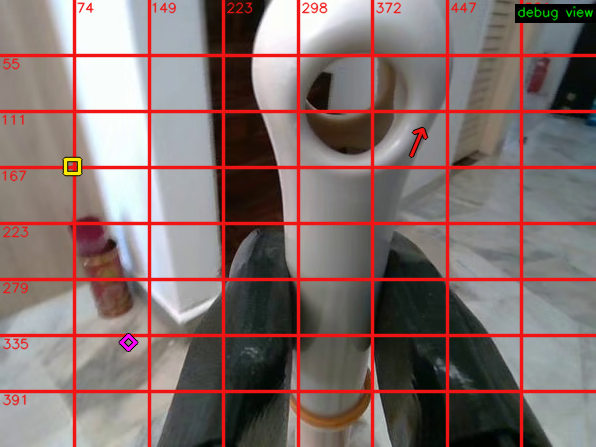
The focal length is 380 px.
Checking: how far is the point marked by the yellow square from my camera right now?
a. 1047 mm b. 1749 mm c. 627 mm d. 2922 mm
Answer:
a
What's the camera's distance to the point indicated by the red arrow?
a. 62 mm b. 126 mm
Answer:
a
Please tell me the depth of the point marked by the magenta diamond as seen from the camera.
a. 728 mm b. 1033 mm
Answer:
b
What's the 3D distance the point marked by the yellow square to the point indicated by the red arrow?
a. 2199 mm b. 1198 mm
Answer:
b
